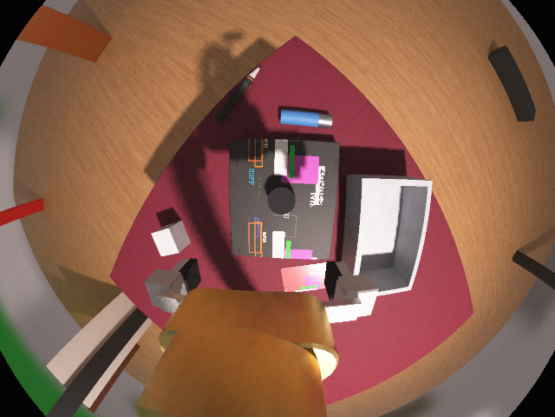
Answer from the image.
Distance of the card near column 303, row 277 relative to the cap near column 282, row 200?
15.4 centimeters
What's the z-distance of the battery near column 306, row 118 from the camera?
23.7 centimeters
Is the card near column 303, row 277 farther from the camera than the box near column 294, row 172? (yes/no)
yes
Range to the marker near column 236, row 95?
24.2 centimeters
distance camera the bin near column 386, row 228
28.3 centimeters
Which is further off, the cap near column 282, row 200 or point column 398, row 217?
point column 398, row 217
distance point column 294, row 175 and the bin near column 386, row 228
17.7 centimeters
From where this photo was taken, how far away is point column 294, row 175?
25.6 centimeters
